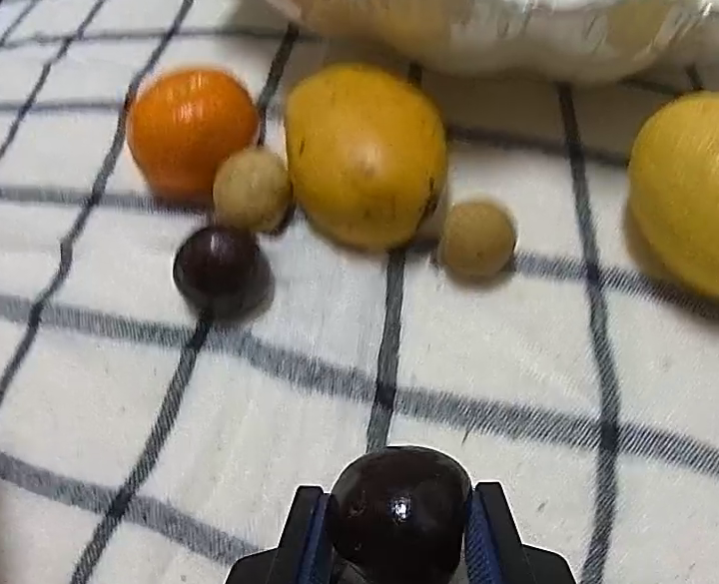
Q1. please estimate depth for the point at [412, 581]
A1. 4.0 inches.

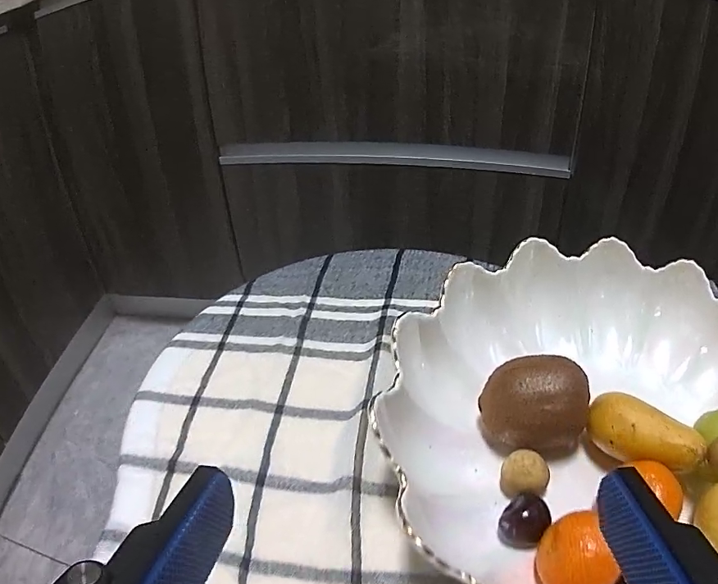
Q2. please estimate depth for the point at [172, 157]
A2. 33.1 inches.

